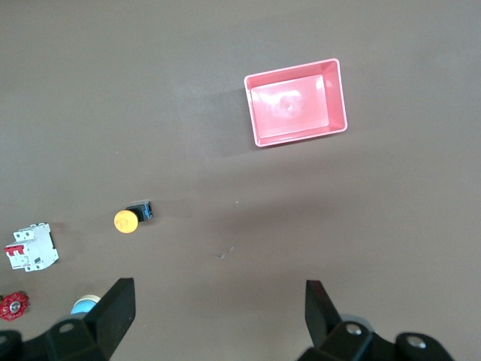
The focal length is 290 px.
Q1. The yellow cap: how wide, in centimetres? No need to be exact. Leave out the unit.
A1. 4

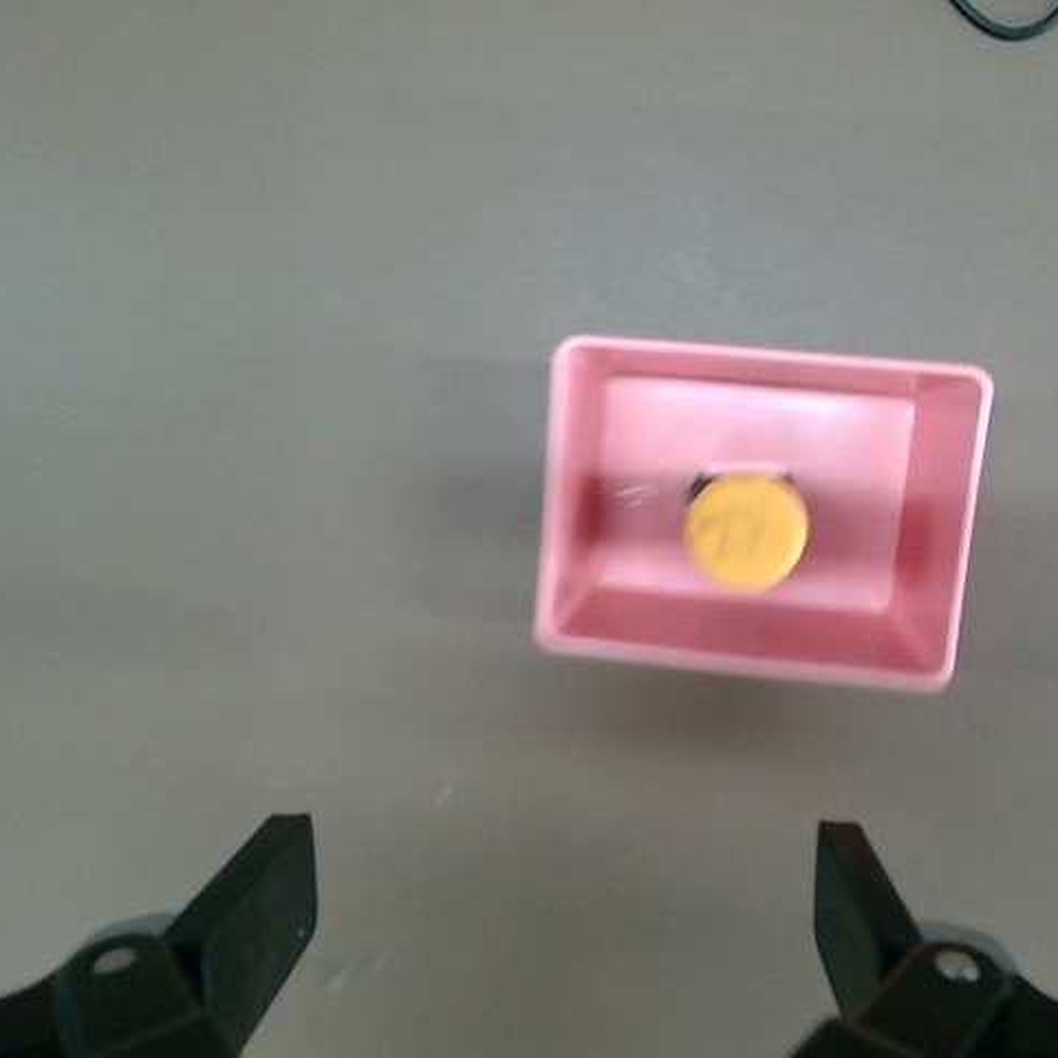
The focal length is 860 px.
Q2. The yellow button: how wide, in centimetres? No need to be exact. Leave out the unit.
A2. 4

